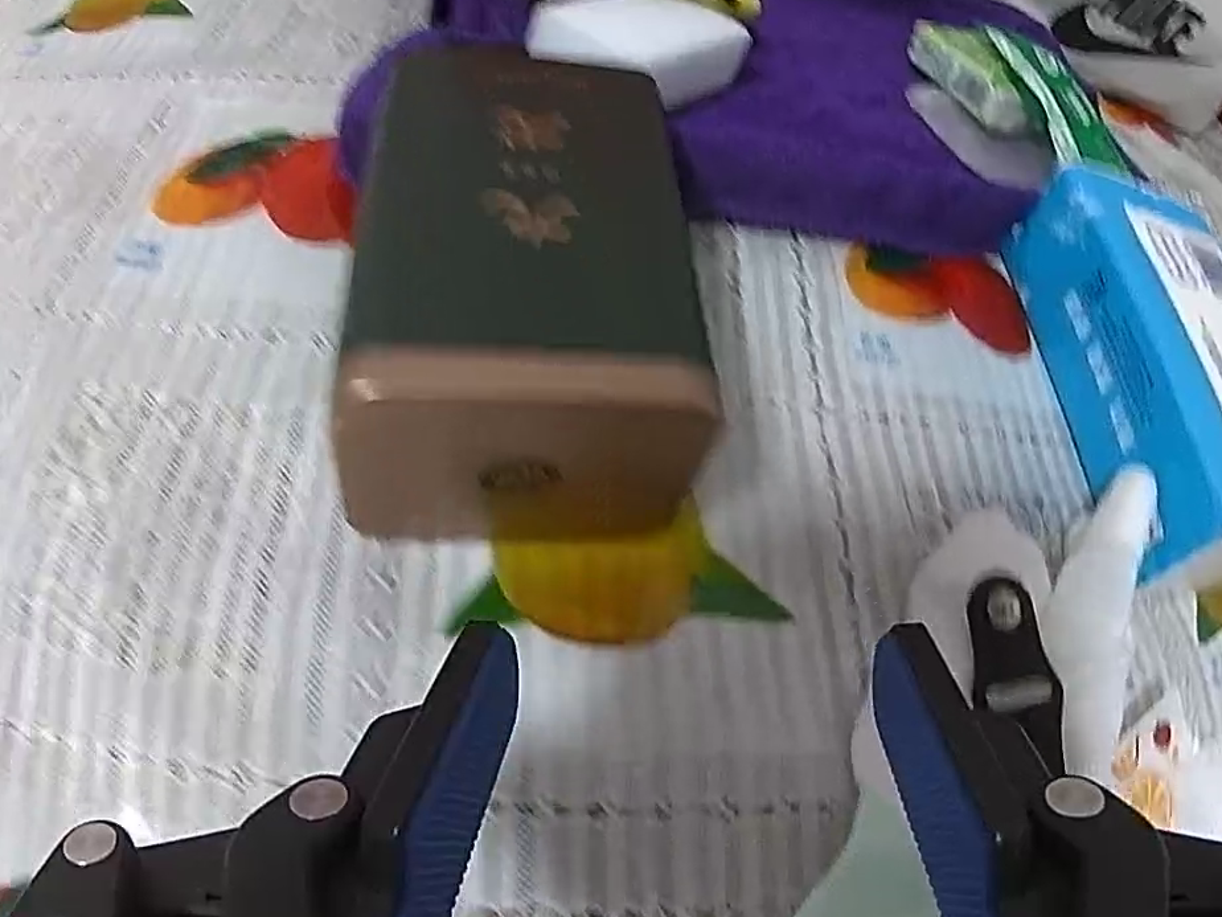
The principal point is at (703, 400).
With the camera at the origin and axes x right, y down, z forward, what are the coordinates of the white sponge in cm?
[-1.9, -14.1, 27.2]
